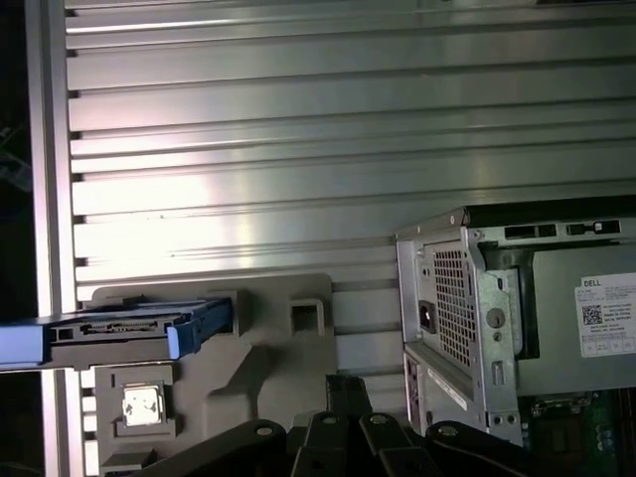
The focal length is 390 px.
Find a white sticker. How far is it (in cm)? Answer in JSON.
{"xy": [606, 298], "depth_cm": 20.9}
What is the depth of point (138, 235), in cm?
36.4
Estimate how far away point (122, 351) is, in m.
0.206
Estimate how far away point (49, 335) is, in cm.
20.6
